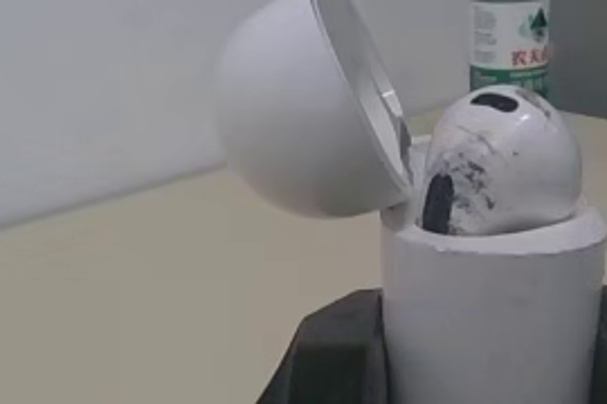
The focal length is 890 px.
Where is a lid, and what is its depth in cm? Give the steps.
Location: (313, 135)
Edges: (270, 4), (341, 216)
Span in pixels = √((341 - 270)² + (216 - 4)²) = 224 px
Physical span ≈ 2.0 cm
Depth = focal length × physical span / span in pixels = 890 × 2.0 / 224 = 7.9 cm
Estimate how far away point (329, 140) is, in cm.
7.3
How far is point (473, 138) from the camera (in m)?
0.08
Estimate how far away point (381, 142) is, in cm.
7.5
